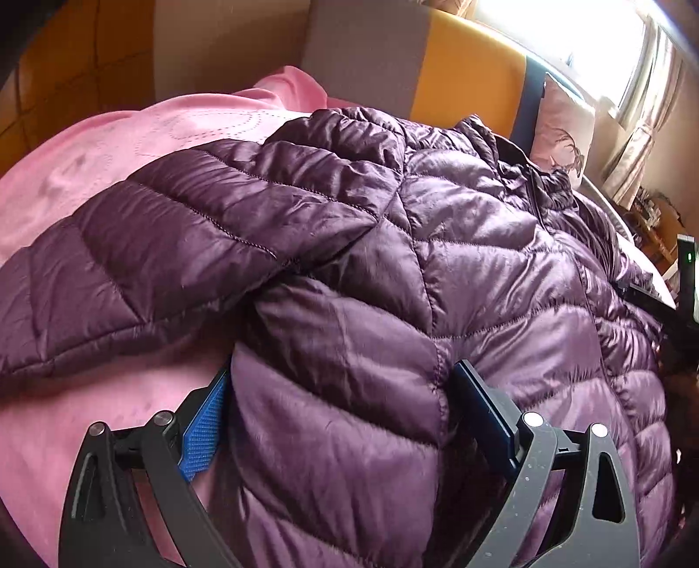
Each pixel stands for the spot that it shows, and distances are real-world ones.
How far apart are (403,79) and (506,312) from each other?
0.846 metres

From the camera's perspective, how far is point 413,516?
6.8 cm

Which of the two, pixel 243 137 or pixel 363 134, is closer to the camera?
pixel 363 134

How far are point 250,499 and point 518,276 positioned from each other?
16.7 cm

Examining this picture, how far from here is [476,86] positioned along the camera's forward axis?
0.649 m

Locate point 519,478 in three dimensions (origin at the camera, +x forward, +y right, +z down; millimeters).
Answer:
(46, 44, 49)

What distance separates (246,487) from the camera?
0.240 feet

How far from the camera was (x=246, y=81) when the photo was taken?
80.7 centimetres

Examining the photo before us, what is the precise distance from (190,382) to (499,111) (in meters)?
1.060

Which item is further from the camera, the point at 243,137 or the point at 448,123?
the point at 448,123

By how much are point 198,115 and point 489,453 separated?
0.401m

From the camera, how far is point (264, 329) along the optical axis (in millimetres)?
108

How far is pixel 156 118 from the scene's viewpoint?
24.5 cm

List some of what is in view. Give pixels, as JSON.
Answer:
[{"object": "pink blanket", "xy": [108, 166]}]

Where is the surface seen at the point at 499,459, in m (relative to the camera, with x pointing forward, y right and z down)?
(0.067, 0.052, 0.059)

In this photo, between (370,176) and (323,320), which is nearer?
(323,320)

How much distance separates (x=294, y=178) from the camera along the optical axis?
0.458ft

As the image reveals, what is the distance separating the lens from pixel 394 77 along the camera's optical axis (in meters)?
0.650
